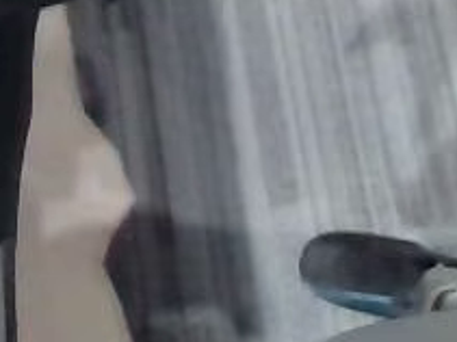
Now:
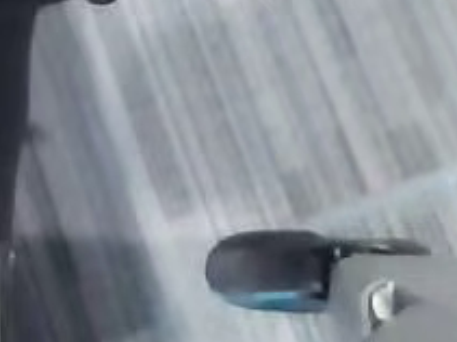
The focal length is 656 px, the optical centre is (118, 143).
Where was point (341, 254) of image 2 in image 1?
[437, 267]
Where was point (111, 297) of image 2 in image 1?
[205, 267]
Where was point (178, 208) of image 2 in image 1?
[283, 198]
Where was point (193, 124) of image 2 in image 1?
[314, 118]
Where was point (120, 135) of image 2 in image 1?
[240, 117]
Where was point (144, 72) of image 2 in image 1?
[274, 61]
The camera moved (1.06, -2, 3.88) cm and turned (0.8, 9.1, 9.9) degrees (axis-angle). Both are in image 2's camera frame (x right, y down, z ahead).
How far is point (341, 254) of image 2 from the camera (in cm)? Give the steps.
In image 1: (437, 267)
Lens distortion: small
With the camera's turn undone = (437, 267) rotated by (-0.8, -9.1, -9.9) degrees = (333, 224)
Shift in y = 224 − 254 = -30 px
Pixels from centre = 224 − 143 = 81 px
Depth = (focal length × move down − pixels from centre × move ahead) / shift = (656 × (-2) − 81 × 3.88) / (-30) = (-1312 − 314.28) / (-30) = -1626.28 / (-30) = 54.2 cm
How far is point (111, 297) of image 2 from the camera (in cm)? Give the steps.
In image 1: (205, 267)
Lens distortion: small
With the camera's turn undone = (205, 267) rotated by (-0.8, -9.1, -9.9) degrees = (122, 267)
Shift in y = 267 − 297 = -30 px
Pixels from centre = 267 − 143 = 124 px
Depth = (focal length × move down − pixels from centre × move ahead) / shift = (656 × (-2) − 124 × 3.88) / (-30) = (-1312 − 481.12) / (-30) = -1793.12 / (-30) = 59.8 cm
